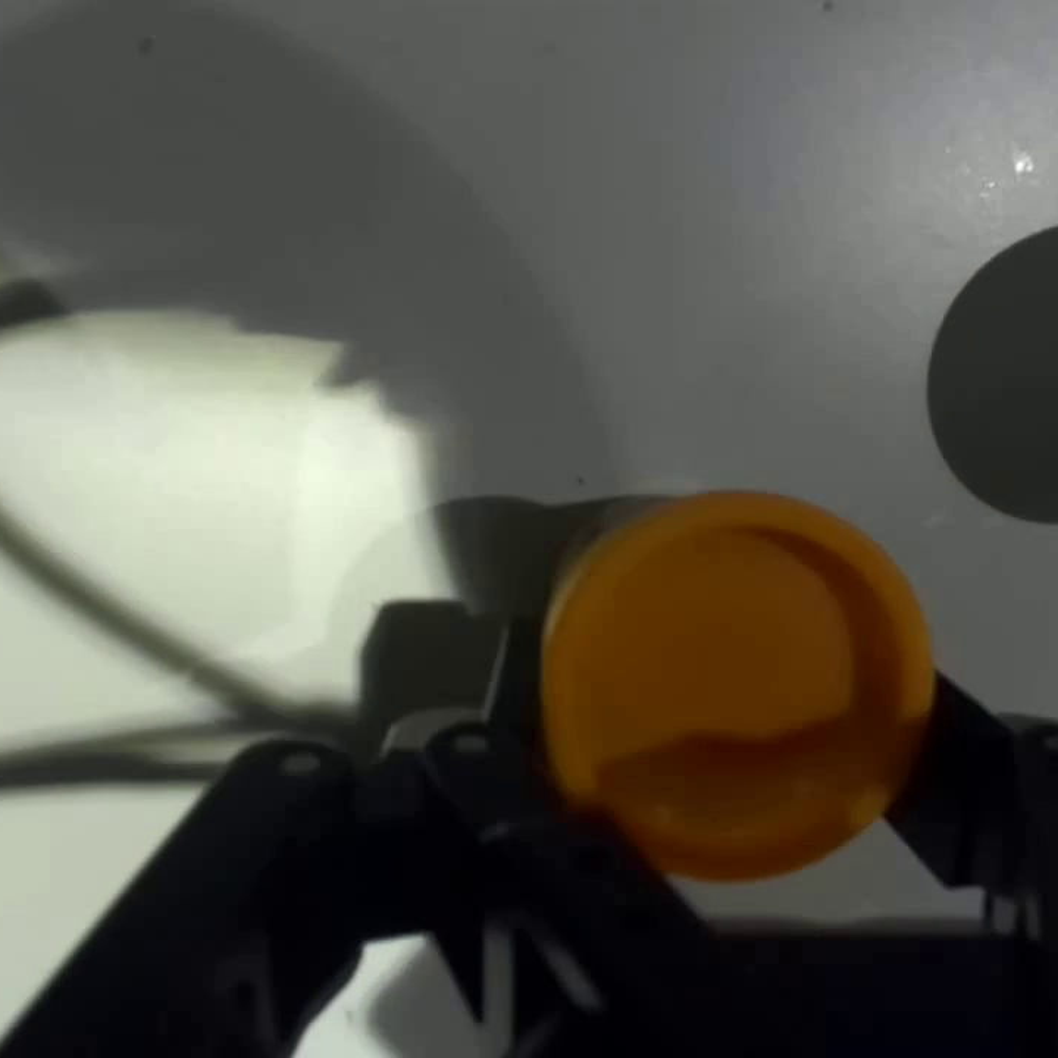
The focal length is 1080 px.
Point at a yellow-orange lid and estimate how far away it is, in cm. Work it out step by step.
Position in the image: (735, 634)
Edge pixels: (542, 686), (932, 686)
Apparent size = 932 - 542 = 390 px
Physical size ≈ 5.1 cm
Distance from the camera = focal length * physical size / apparent size = 1080 * 5.1 / 390 = 14.1 cm
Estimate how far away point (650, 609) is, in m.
0.143
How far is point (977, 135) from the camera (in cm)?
18.2
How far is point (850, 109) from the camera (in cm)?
18.0
